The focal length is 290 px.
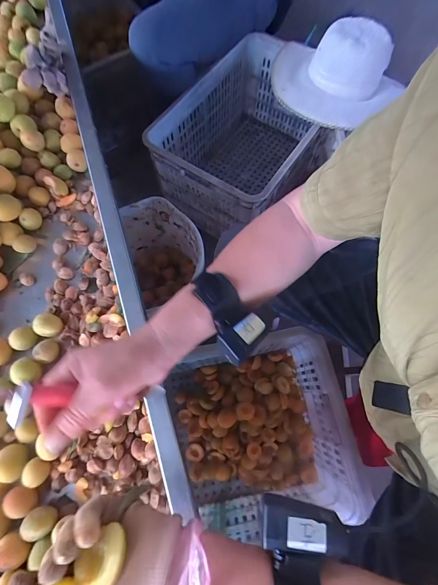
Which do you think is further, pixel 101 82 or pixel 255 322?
pixel 101 82

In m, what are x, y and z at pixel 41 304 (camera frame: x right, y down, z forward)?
(-0.285, 0.019, 0.463)

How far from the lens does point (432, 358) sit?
0.240 meters

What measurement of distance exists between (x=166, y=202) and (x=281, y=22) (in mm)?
787

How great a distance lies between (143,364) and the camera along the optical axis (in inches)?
10.21

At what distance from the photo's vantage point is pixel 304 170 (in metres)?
0.980

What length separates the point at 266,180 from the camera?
1.020 m

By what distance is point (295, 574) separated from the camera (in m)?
0.224

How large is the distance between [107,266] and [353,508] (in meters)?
0.600

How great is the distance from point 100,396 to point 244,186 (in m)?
0.924

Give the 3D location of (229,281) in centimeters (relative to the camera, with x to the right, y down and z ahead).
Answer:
(1.1, -1.1, 30.1)

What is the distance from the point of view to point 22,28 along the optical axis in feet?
2.117

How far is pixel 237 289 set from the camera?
30.1 centimetres

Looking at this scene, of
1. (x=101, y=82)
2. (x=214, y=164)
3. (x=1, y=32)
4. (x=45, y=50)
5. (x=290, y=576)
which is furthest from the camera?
(x=214, y=164)

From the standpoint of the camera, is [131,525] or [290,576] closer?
[290,576]

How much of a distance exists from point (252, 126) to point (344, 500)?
3.970 feet

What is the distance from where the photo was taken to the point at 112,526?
0.242 meters

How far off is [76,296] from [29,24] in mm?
680

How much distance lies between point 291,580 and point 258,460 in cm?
50.2

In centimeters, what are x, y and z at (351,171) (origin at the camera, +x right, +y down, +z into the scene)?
(11.7, -10.6, 25.4)

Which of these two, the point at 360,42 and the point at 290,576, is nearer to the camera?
the point at 290,576

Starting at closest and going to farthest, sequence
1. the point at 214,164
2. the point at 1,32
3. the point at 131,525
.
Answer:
the point at 131,525
the point at 1,32
the point at 214,164

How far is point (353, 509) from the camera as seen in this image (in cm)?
51.4
